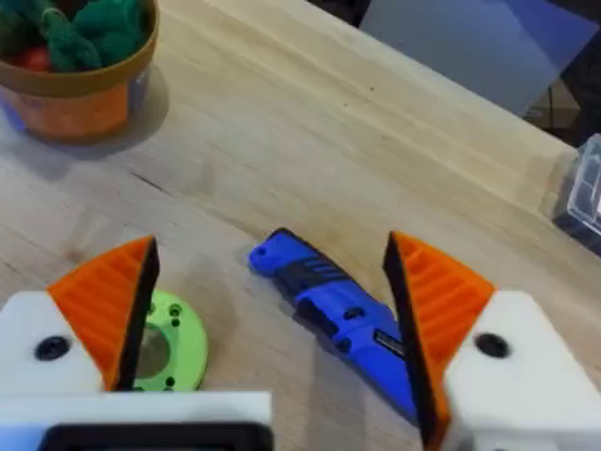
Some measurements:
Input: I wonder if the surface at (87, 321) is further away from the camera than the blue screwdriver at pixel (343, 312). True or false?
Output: false
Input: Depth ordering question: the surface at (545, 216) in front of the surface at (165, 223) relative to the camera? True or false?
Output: false
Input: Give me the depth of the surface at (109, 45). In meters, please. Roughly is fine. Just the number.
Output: 0.32
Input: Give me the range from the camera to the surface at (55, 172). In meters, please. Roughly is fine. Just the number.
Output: 0.36
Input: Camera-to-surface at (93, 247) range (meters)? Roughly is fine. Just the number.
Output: 0.34
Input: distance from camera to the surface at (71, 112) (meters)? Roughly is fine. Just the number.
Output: 0.32
